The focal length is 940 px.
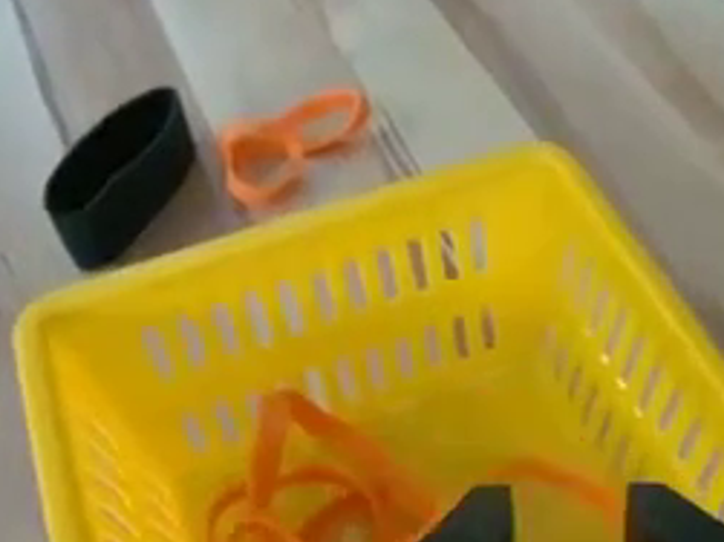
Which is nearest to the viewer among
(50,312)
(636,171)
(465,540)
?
(465,540)

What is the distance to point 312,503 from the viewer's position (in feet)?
0.672

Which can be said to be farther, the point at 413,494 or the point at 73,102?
the point at 73,102

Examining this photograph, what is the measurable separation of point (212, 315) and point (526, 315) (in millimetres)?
73

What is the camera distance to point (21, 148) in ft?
1.002

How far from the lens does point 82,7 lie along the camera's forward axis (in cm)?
35.2

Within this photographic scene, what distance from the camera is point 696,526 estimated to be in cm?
8.6

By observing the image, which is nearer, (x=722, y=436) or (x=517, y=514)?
(x=722, y=436)

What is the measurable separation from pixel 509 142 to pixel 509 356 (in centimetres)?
8.4

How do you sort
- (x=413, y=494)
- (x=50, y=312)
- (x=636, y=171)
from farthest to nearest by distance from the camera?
(x=636, y=171)
(x=413, y=494)
(x=50, y=312)

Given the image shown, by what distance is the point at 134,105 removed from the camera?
0.917ft

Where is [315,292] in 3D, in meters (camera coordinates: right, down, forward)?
(-0.009, 0.005, 0.199)

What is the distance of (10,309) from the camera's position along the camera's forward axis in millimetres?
262

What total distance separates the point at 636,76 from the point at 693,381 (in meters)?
0.161

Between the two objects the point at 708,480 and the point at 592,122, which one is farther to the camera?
the point at 592,122

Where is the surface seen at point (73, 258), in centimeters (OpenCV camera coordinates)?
(-7.7, -0.3, 26.8)

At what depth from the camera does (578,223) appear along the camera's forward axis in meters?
0.189

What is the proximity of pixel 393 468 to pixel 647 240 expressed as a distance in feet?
0.326

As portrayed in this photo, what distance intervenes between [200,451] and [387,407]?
43 millimetres

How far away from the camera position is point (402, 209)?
0.192 meters

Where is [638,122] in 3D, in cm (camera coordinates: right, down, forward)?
(8.5, -4.5, 28.3)

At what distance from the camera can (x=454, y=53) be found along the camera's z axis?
314mm
